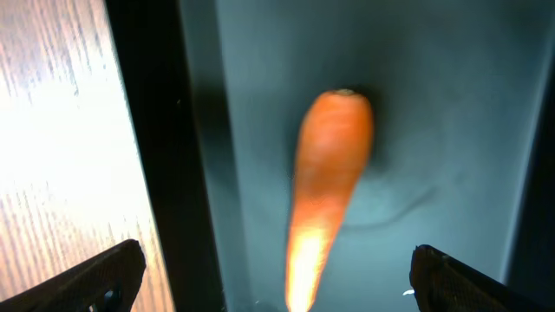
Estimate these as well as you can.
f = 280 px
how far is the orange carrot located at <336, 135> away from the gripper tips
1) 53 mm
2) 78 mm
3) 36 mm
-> 1
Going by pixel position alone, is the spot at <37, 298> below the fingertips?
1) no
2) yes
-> 2
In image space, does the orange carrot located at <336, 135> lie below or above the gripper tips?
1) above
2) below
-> 1
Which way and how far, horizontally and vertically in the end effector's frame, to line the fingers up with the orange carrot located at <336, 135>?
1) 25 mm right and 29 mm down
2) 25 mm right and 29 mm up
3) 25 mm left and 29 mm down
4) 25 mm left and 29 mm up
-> 2
